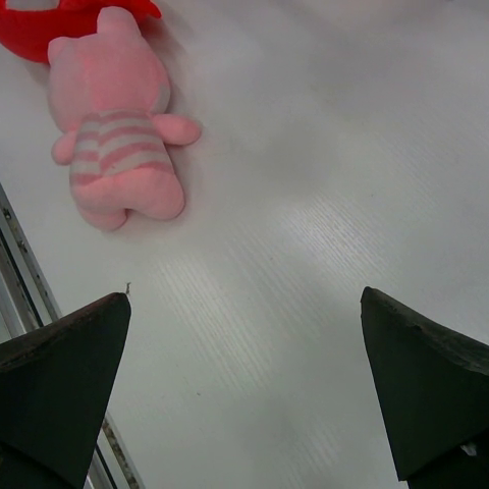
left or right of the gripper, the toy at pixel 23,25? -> Left
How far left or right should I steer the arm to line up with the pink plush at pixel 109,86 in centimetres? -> Left 11.9 cm
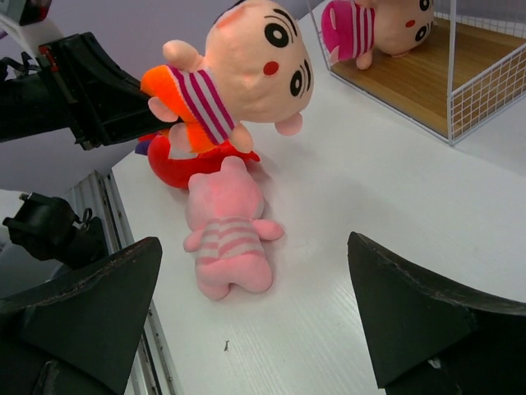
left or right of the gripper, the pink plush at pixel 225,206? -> Left
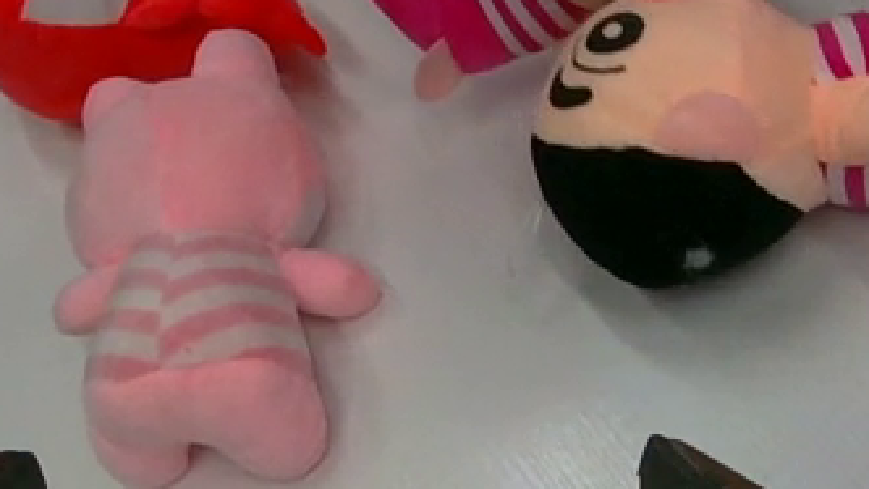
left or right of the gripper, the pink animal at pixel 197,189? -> Left
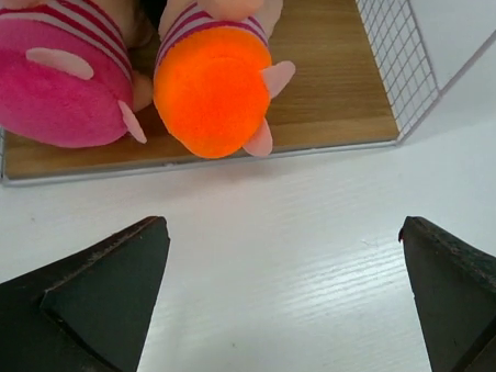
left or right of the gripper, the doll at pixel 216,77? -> Left
